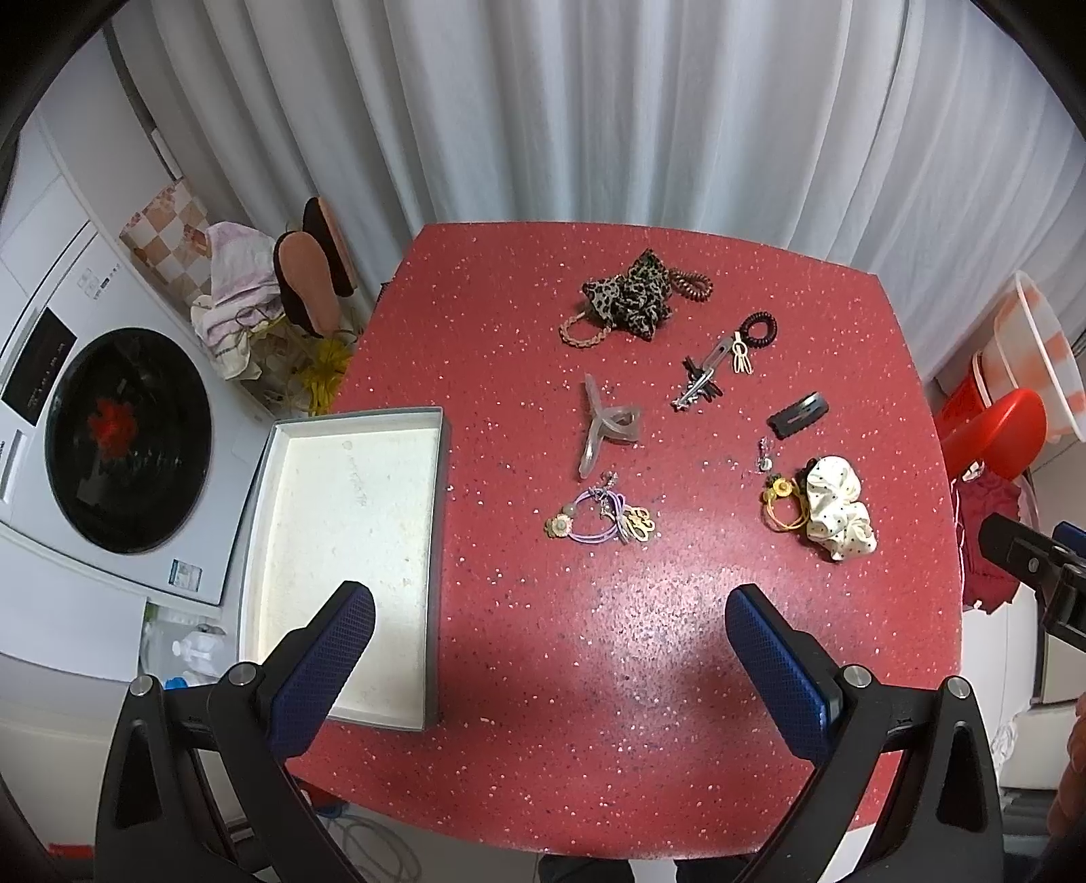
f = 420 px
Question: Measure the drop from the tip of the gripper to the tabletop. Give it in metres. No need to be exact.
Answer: 0.22

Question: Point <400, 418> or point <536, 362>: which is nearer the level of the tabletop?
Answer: point <536, 362>

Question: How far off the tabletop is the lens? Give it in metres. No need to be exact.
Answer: 0.35

